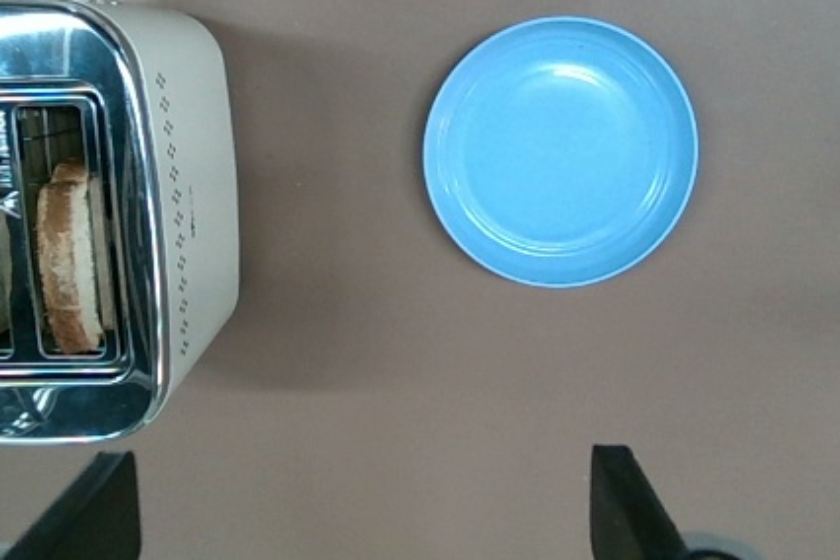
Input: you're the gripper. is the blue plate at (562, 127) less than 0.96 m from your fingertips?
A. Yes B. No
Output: A.
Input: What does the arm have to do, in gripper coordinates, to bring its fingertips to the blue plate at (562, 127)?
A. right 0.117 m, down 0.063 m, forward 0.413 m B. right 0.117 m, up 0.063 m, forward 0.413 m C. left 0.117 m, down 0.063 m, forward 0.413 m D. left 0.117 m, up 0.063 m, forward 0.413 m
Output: B.
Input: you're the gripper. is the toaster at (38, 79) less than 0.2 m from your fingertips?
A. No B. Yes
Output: A.
